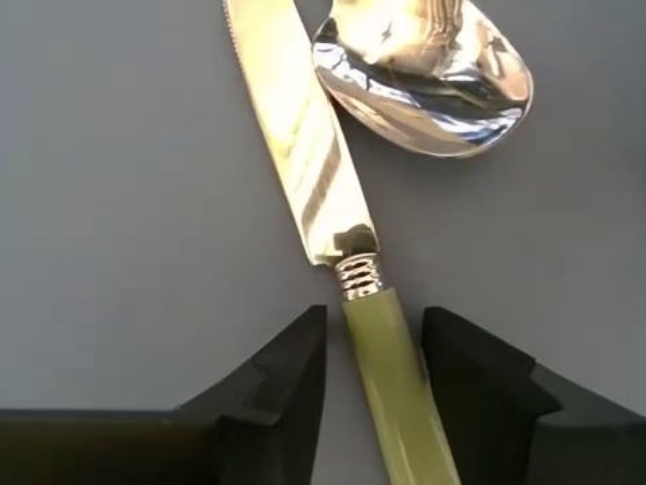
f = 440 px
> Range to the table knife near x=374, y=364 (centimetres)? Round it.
9 centimetres
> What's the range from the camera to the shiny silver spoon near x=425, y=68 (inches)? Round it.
3 inches
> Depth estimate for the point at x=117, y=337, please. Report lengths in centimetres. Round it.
10 centimetres
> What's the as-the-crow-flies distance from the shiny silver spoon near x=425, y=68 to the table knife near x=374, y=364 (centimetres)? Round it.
6 centimetres
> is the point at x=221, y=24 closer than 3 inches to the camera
No
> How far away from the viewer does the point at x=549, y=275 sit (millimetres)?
94 millimetres
